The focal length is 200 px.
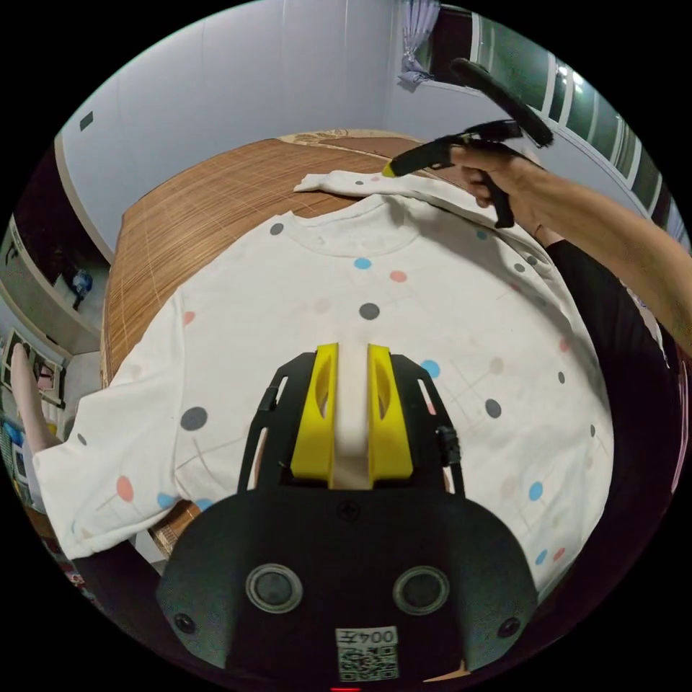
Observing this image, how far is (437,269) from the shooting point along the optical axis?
0.826 feet

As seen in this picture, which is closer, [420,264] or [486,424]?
[486,424]

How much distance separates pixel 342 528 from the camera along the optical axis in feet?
0.138

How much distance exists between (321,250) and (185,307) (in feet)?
0.634

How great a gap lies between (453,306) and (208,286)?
1.008 feet

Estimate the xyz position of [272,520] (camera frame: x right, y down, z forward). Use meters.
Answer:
(-0.022, 0.046, 0.042)

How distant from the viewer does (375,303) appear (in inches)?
8.58

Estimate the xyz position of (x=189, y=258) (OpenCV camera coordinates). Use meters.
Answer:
(-0.269, -0.155, 0.252)

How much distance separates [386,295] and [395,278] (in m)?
0.034

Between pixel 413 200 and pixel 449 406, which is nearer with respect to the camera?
pixel 449 406

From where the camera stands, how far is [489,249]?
10.90 inches

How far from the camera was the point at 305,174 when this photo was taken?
40.8 cm

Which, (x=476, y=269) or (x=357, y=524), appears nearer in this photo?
(x=357, y=524)

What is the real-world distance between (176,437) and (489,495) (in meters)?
0.290

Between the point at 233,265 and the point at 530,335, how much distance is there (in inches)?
16.13

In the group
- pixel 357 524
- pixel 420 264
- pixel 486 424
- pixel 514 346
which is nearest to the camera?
pixel 357 524

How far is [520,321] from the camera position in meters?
0.218

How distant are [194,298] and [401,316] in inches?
10.01

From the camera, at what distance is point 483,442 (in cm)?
15.4

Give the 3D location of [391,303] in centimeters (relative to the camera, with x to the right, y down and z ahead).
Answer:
(4.4, -5.3, 21.9)

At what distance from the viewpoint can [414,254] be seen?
26.3 centimetres

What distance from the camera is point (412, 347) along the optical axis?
7.70 inches

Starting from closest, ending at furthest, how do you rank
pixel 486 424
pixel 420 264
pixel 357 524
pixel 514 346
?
pixel 357 524
pixel 486 424
pixel 514 346
pixel 420 264
